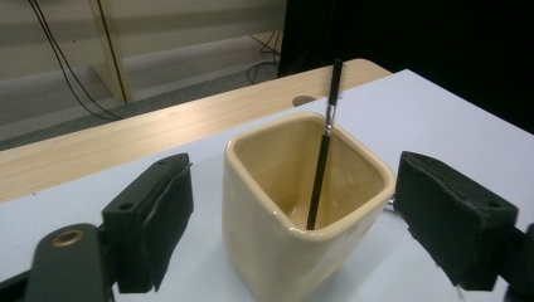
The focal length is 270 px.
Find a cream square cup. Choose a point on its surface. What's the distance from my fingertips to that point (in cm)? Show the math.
Where the fingertips would meet: at (290, 168), depth ≈ 11.4 cm
Cream square cup: at (286, 257), depth ≈ 13.4 cm
Ahead = object depth - fingertip depth = 13.4 - 11.4 = 2.0 cm
Right of the fingertips ≈ 0.0 cm
Down from the fingertips ≈ 4.5 cm
Total distance = √(ahead² + right² + down²) = √(2.0² + 0.0² + 4.5²) = 4.9 cm
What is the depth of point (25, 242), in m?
0.206
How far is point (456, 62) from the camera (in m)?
0.869
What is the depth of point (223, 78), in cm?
172.5
